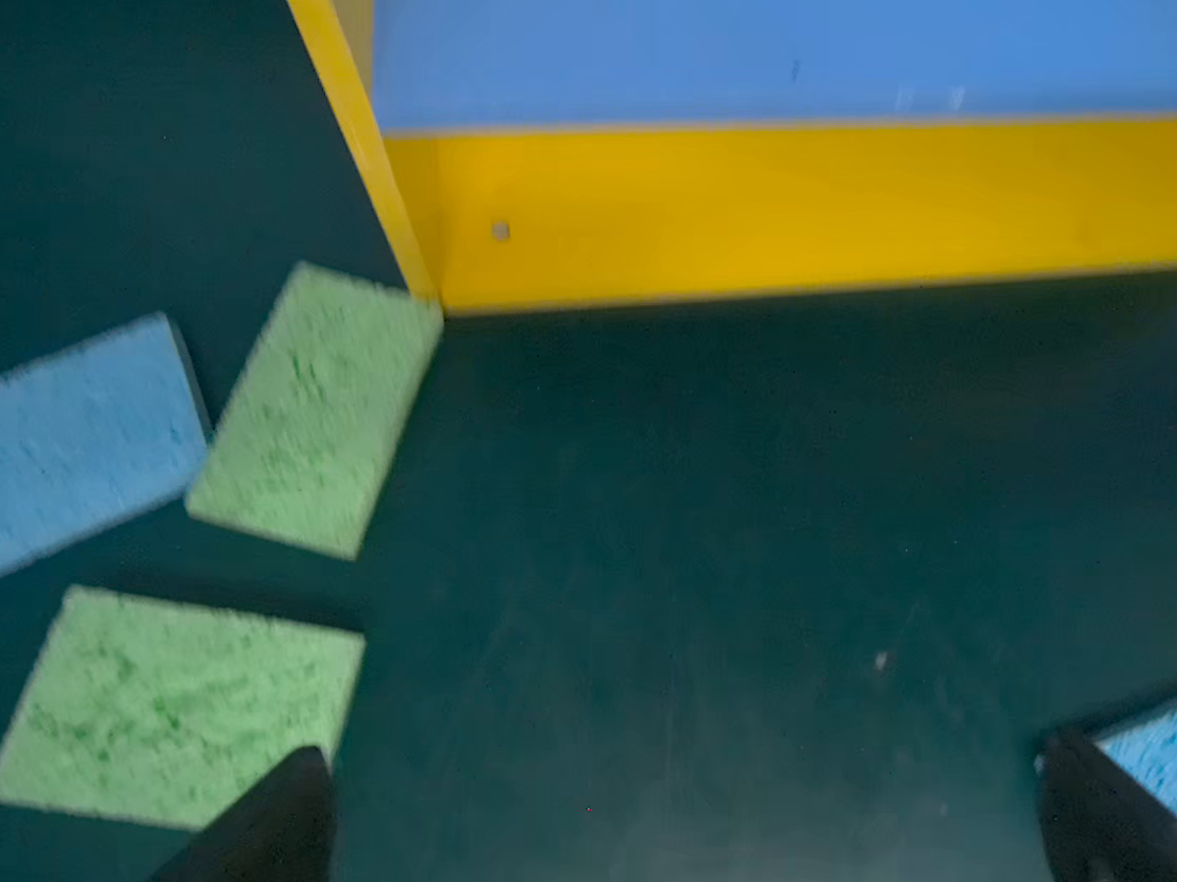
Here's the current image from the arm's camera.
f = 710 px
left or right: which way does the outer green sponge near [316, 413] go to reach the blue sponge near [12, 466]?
left
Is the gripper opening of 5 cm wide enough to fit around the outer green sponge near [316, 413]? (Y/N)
N
